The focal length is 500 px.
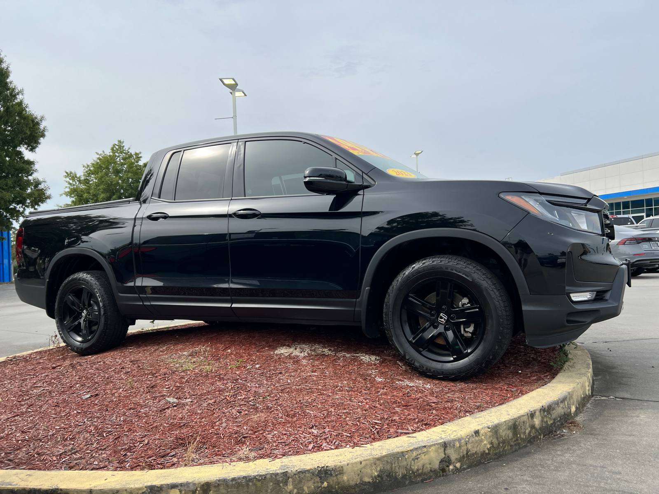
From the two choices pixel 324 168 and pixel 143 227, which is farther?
pixel 143 227

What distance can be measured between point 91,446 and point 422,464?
5.65ft

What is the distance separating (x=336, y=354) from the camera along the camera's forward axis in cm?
389

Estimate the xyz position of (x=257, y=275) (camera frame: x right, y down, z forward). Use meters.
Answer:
(-0.56, 0.22, 3.90)

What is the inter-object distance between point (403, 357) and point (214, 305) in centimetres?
164

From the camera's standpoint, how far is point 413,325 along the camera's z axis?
11.5 feet

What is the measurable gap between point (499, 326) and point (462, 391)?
18.8 inches

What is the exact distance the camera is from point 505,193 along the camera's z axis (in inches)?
129

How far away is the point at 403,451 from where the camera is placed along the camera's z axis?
237 centimetres

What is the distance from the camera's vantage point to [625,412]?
315 centimetres

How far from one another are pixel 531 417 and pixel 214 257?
102 inches

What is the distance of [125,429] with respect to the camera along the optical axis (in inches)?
111

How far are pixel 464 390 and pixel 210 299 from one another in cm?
213

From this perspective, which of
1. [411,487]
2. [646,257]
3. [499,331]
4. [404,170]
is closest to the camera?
[411,487]

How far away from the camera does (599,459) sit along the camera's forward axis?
8.30ft

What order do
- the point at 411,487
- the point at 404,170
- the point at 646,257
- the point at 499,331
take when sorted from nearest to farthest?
the point at 411,487 → the point at 499,331 → the point at 404,170 → the point at 646,257

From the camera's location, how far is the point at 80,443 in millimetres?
2686

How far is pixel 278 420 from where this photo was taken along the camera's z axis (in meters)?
2.77

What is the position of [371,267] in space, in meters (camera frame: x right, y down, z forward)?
(0.29, 0.15, 3.50)

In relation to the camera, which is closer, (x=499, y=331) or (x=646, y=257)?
(x=499, y=331)

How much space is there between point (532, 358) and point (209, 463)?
276cm

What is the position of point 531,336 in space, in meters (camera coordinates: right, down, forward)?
(1.30, 0.58, 3.21)
